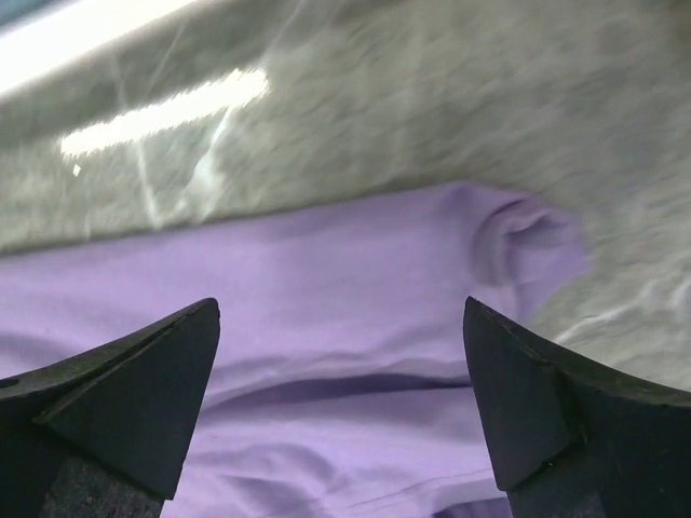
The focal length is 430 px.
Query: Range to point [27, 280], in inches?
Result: 7.9 in
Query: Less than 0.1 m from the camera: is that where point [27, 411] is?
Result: yes
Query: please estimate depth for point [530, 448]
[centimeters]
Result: 9.1 cm
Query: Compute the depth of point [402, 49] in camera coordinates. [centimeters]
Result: 15.4 cm
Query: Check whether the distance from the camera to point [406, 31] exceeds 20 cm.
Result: no
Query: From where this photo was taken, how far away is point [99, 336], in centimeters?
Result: 21.2 cm
